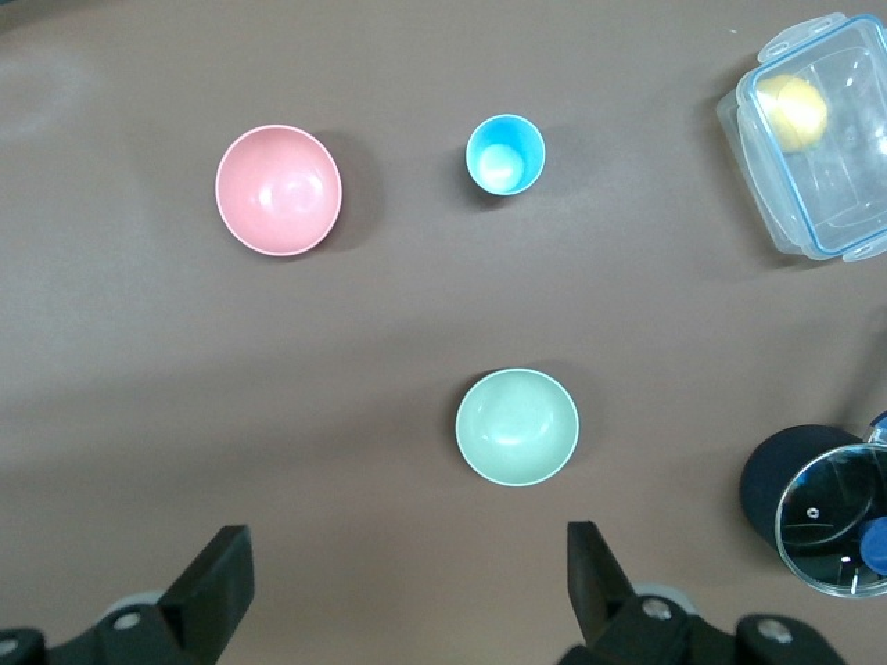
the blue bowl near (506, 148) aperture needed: 82 mm
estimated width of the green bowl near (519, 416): 141 mm
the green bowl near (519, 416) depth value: 638 mm
